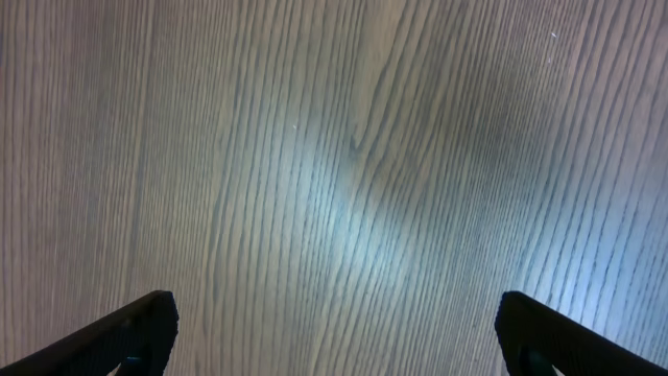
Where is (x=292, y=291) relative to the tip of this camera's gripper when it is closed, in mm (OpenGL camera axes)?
(-36, -66, -228)

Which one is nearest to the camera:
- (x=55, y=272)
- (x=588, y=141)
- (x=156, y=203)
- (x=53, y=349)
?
(x=53, y=349)

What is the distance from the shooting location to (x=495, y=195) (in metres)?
0.287

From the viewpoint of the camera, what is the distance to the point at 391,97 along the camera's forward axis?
0.951ft

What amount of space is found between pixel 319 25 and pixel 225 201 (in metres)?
0.180

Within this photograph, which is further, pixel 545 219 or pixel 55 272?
pixel 55 272

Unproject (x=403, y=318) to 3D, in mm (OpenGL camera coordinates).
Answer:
(67, -121, -311)

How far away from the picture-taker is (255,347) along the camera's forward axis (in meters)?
0.336

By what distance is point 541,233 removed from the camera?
0.285 meters

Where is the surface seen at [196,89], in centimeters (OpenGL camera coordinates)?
(-12.5, 9.0, -31.4)

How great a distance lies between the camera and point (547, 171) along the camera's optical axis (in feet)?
0.916

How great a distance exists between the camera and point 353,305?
0.316 m

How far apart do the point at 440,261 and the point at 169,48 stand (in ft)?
1.036

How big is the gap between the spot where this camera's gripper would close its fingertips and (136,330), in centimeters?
4.8

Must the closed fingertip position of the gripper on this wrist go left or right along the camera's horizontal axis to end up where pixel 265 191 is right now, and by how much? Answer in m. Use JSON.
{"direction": "left", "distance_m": 0.061}

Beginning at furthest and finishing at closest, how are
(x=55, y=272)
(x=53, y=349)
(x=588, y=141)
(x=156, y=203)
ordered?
(x=55, y=272)
(x=156, y=203)
(x=588, y=141)
(x=53, y=349)

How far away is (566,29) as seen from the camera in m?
0.265

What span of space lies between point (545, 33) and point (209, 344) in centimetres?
41.5

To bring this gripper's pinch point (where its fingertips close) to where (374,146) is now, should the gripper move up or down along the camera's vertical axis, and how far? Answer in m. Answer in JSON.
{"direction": "up", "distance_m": 0.070}

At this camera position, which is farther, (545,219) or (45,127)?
(45,127)

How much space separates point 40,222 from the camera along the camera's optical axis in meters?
0.355

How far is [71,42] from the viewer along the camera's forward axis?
32.6cm

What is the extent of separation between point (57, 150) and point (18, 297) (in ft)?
0.568

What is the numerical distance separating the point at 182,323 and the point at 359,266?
193 millimetres

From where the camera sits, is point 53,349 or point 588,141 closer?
point 53,349

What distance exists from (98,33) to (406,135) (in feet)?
1.006

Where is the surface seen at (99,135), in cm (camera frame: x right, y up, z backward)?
(-23.0, 5.1, -33.3)
